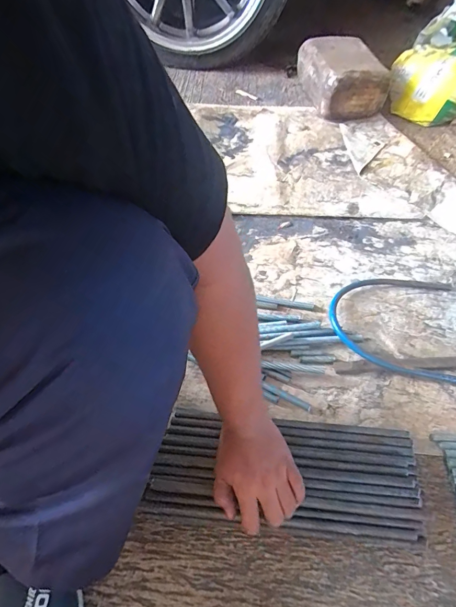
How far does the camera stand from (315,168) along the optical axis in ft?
2.83

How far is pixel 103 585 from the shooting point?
437mm

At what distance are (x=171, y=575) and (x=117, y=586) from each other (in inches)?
2.46

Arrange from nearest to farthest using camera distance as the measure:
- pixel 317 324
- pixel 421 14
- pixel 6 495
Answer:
pixel 6 495 < pixel 317 324 < pixel 421 14

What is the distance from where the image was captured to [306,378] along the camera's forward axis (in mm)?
581

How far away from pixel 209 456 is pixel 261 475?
0.10 m

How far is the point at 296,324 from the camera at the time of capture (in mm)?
627

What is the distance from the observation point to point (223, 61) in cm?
122.3

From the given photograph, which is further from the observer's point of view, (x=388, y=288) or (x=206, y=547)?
(x=388, y=288)

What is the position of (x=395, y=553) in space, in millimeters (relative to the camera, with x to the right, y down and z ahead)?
(207, 308, 441)

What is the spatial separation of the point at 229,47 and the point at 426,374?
114.0 centimetres

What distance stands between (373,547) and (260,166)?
30.04 inches

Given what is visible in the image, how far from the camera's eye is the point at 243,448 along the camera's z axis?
432mm

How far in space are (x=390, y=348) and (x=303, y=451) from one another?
9.28 inches

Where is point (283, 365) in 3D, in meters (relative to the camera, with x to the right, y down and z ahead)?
(0.093, 0.103, 0.594)

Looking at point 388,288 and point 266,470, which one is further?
point 388,288

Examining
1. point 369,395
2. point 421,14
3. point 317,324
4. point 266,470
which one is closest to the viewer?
point 266,470

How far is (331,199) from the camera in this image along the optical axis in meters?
0.81

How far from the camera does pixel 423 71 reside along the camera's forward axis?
895mm

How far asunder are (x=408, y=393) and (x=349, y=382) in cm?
9.0

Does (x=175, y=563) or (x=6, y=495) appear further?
(x=175, y=563)

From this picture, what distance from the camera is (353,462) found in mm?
491

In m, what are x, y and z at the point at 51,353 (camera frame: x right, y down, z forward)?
(-0.077, 0.023, 0.166)
